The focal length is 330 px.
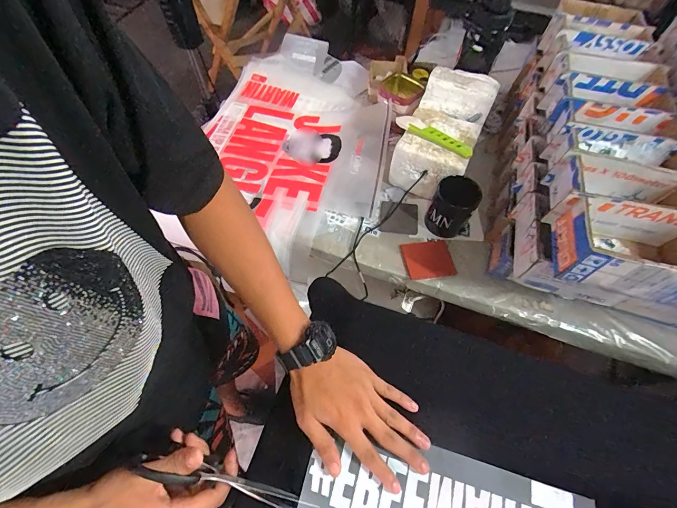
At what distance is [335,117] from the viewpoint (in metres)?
0.820

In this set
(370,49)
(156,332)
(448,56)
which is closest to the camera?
(156,332)

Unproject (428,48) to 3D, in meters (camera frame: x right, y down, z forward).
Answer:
(0.323, -0.738, 1.169)

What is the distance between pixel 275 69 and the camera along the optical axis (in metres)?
0.897

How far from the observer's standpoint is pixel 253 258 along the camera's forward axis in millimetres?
344

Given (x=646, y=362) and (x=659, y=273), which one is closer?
(x=659, y=273)

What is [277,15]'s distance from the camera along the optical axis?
2.225 metres

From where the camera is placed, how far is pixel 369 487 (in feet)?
1.122

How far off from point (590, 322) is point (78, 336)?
0.721m

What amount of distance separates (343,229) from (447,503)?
0.459 metres

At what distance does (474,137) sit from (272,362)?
0.972m

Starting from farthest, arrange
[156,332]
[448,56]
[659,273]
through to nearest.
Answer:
[448,56]
[659,273]
[156,332]

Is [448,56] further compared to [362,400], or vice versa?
[448,56]

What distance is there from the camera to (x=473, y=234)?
0.662m

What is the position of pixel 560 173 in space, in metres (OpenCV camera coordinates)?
(0.331, -0.121, 0.485)

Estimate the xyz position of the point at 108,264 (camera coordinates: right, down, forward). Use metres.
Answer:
(-0.175, 0.008, 0.247)

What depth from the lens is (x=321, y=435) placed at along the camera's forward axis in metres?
0.348

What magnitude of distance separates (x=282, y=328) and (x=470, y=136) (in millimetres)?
535

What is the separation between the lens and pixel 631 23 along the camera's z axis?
25.04 inches

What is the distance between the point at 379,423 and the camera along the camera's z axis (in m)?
0.356

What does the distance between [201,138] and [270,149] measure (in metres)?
0.477

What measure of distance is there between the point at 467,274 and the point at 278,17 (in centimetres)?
239.4

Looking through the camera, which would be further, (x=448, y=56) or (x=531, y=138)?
(x=448, y=56)
